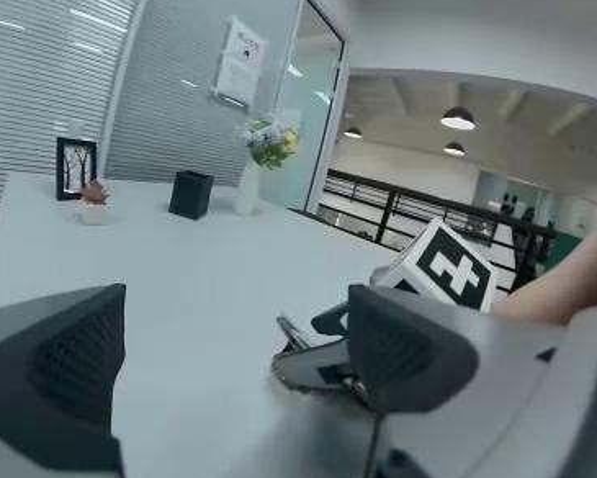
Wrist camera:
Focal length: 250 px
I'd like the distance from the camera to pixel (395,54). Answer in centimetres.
Its depth is about 199.7 cm.
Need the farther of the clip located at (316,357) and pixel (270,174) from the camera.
That would be pixel (270,174).
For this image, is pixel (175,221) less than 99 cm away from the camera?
Yes
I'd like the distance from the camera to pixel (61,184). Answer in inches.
About 15.7 in.
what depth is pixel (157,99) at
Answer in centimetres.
It's 87.7 cm away.
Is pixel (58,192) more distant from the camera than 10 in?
Yes
